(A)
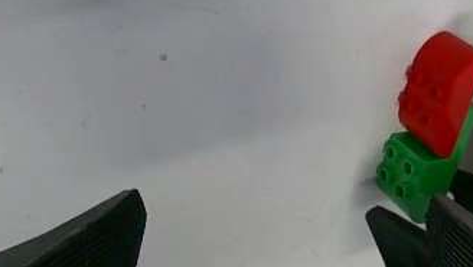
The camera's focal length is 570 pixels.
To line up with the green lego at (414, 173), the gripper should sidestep right.
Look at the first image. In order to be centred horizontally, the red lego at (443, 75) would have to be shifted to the left.
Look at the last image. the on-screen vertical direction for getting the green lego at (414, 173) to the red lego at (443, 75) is up
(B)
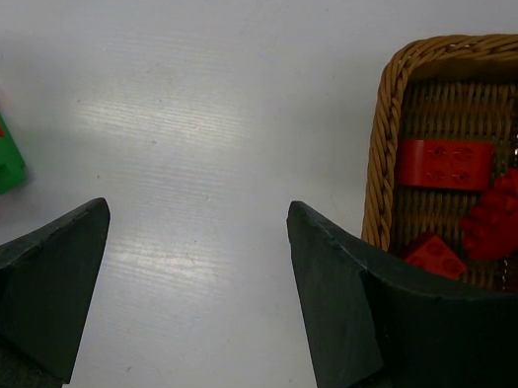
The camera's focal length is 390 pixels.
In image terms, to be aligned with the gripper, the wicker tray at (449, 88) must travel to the left.
